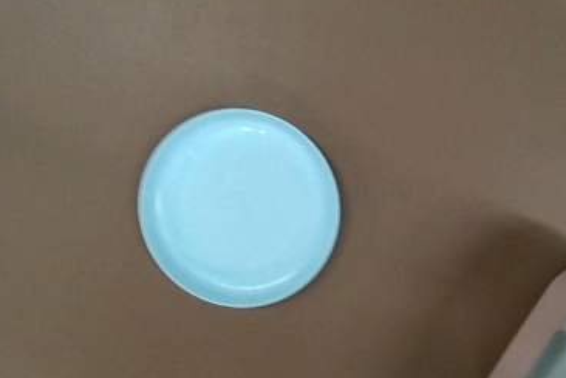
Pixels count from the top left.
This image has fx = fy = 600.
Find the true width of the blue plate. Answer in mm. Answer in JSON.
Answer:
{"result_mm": 187}
